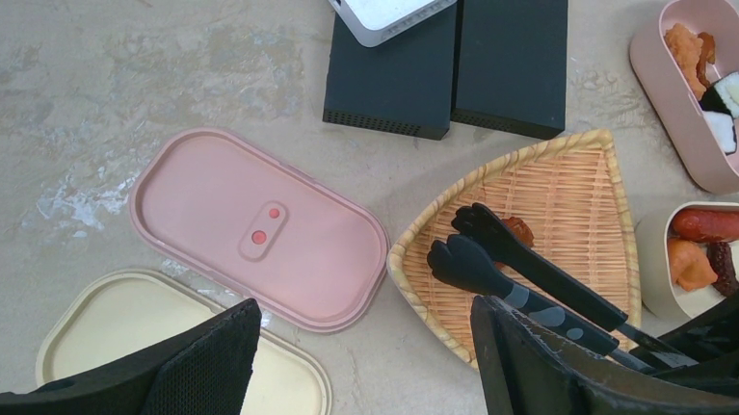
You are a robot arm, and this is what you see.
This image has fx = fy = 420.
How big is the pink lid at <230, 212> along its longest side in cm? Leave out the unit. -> 18.8
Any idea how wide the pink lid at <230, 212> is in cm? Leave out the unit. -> 10.1
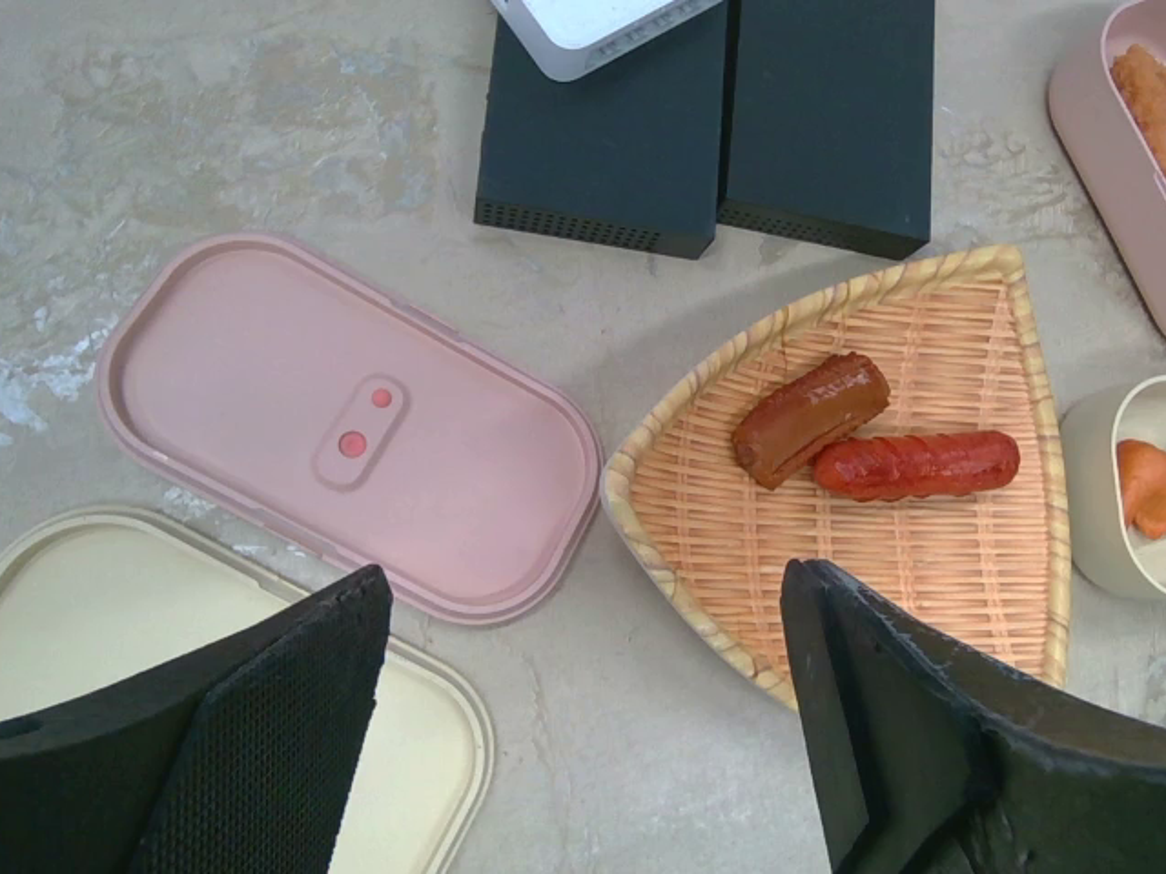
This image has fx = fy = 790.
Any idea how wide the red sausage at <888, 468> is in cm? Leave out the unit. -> 2.5
